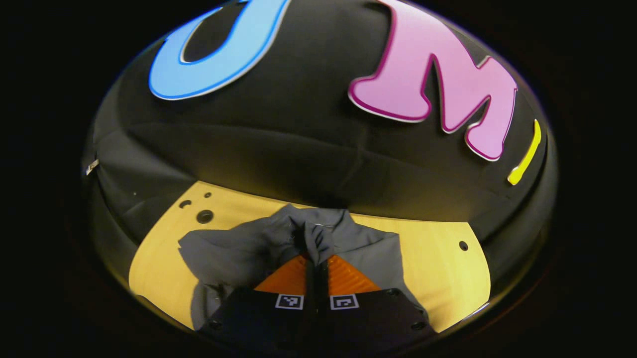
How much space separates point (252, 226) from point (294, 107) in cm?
30.3

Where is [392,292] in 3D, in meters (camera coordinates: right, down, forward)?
(0.042, 0.070, 0.061)

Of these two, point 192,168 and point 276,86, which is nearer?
point 276,86

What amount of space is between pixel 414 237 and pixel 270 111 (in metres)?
0.493

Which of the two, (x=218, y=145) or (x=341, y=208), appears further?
(x=341, y=208)

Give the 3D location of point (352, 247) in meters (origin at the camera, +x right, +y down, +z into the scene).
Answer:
(0.079, 0.173, 0.341)

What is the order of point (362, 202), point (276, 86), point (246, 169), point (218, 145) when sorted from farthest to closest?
1. point (362, 202)
2. point (246, 169)
3. point (218, 145)
4. point (276, 86)

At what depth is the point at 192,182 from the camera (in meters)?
0.443

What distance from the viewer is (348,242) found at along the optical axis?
352 mm

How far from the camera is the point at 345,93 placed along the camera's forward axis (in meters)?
0.168

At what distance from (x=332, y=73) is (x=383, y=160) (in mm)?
173

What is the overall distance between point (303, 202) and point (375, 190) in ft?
0.636

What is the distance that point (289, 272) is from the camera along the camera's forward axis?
9.9 centimetres

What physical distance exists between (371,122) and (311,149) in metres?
0.107

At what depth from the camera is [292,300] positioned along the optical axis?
61 millimetres

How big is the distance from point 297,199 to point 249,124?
253mm

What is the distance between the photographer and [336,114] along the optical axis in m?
0.195

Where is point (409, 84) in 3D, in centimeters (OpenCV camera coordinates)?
(11.1, -13.6, 13.5)

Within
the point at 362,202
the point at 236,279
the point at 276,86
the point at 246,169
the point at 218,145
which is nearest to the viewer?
the point at 276,86

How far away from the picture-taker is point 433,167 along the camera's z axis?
0.241 m

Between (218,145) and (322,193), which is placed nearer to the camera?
(218,145)

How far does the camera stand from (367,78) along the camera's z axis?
14.5 centimetres

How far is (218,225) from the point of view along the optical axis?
0.337 m
